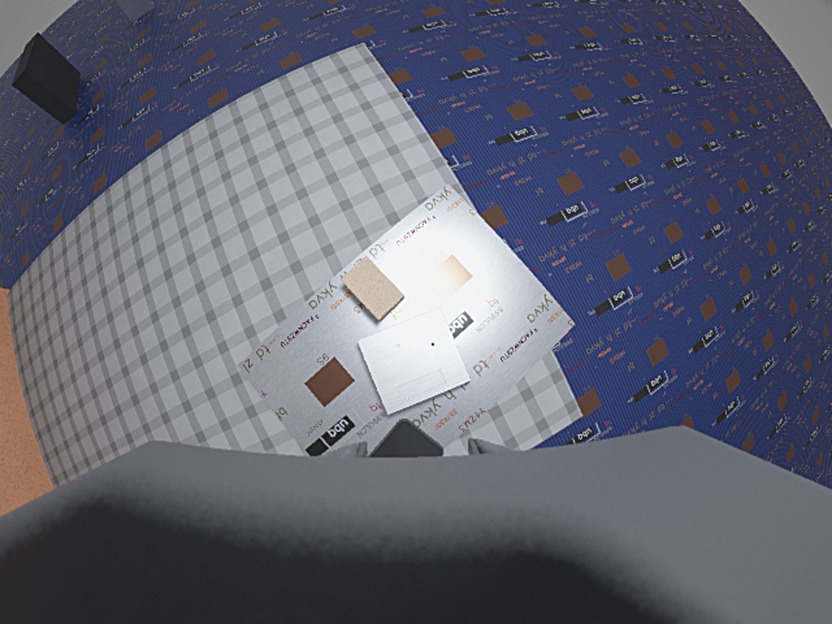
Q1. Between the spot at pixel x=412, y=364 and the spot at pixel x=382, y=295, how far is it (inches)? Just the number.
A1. 3.4

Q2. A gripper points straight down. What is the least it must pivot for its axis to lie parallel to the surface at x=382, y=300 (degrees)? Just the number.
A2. 90

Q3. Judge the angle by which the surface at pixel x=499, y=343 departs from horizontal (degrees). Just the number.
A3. 0

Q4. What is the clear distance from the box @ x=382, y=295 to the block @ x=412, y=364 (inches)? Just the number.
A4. 0.5

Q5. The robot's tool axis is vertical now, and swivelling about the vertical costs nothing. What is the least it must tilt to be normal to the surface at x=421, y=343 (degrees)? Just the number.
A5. 0

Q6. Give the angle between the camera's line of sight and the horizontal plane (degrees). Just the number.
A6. 83

